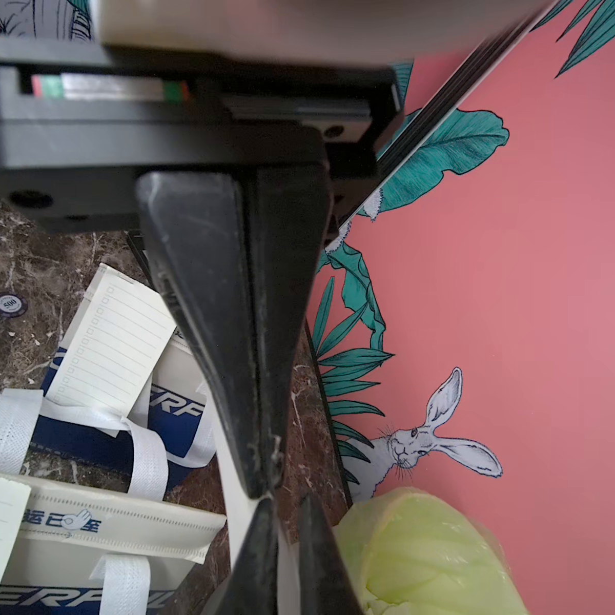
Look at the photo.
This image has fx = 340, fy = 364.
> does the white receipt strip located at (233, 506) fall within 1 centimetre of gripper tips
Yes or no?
No.
